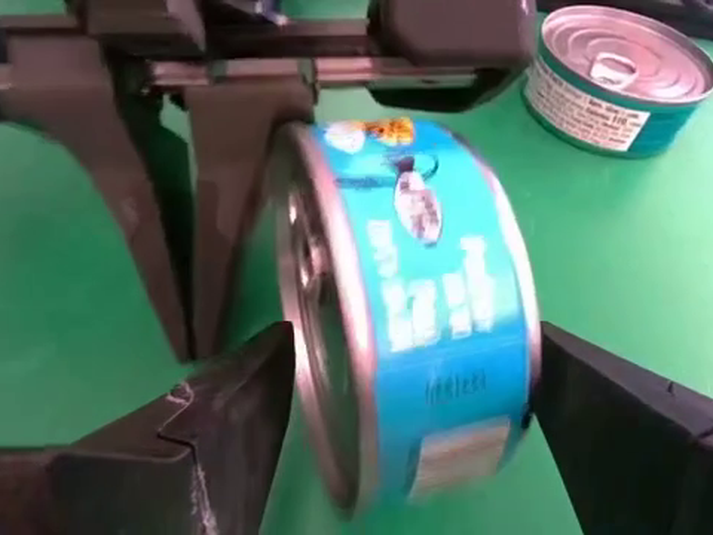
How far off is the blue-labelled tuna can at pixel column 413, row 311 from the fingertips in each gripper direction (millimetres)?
Left by 4 millimetres; up by 22 millimetres; back by 27 millimetres
